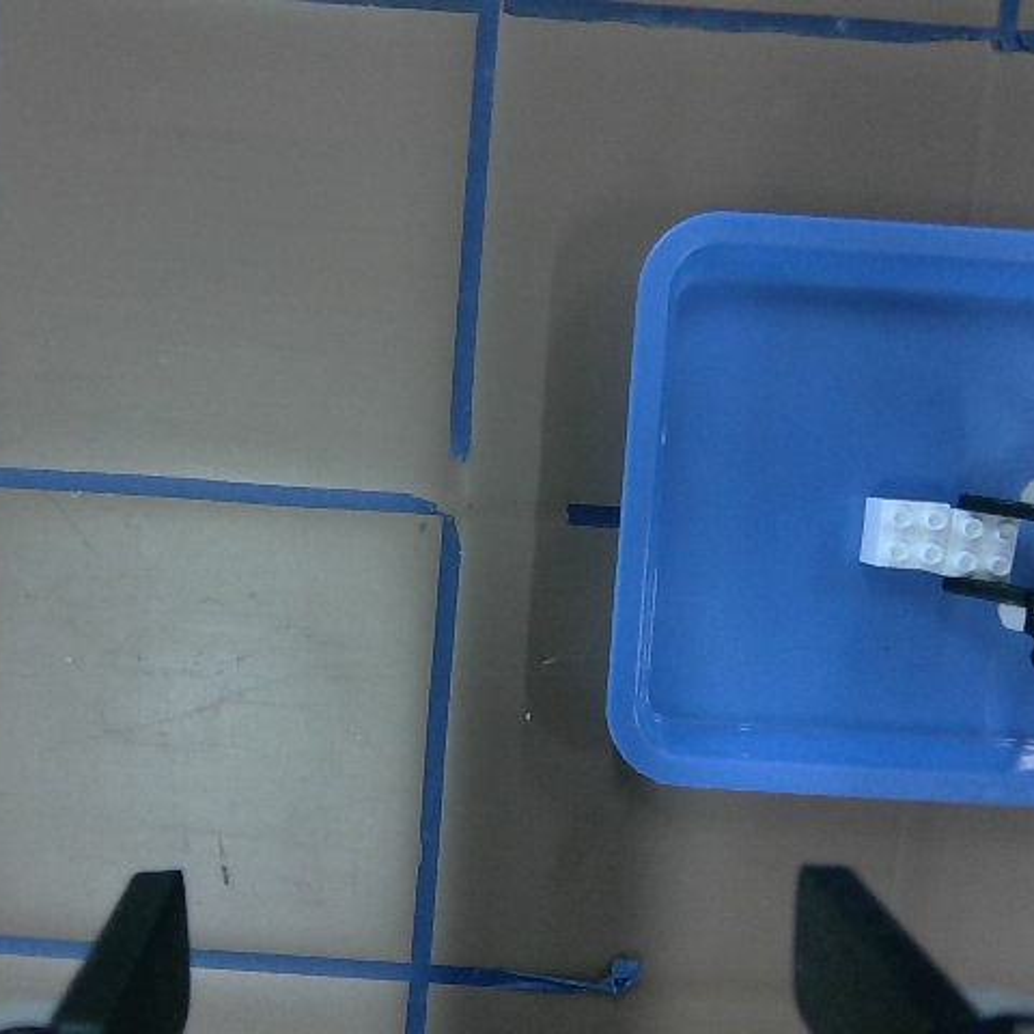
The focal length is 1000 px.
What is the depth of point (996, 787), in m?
0.472
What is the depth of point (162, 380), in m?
0.491
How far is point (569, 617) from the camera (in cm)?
49.8
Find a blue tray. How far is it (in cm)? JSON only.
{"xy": [757, 647], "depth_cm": 49.7}
